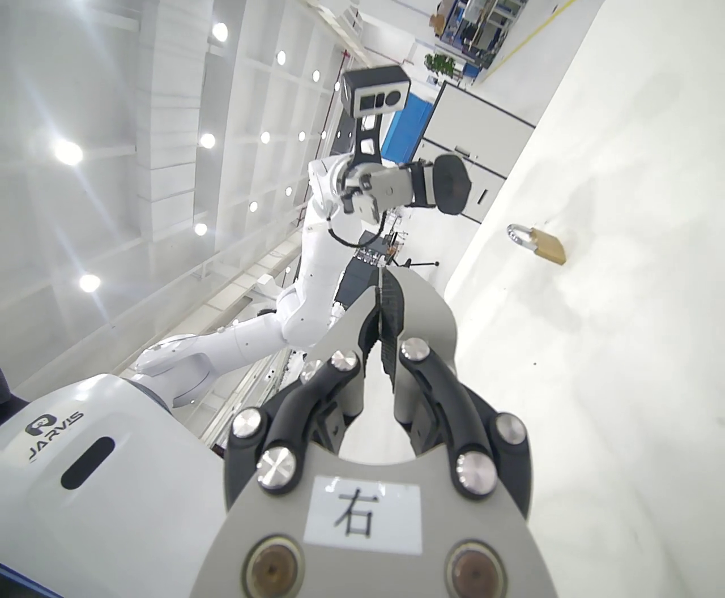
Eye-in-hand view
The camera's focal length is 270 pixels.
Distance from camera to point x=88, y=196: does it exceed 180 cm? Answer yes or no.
Yes
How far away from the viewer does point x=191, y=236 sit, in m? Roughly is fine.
4.54 m
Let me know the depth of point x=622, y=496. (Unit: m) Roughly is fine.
0.15 m
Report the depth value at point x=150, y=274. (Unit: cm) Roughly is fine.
409 cm
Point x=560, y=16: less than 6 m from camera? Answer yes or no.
Yes
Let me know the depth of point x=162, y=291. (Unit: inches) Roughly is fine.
173 in
